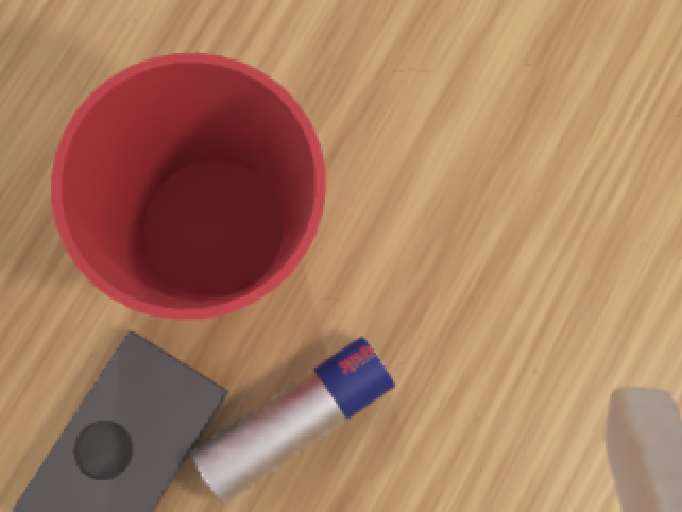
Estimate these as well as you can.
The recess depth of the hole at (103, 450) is 8 millimetres.
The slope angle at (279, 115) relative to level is 80 deg.
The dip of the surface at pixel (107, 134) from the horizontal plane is 81 deg.
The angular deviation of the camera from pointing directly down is 9 deg.
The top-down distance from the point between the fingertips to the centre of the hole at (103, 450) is 70 millimetres.
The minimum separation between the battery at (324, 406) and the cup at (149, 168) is 32 millimetres.
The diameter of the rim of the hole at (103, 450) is 20 millimetres.
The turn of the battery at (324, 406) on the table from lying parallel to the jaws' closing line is 35 deg.
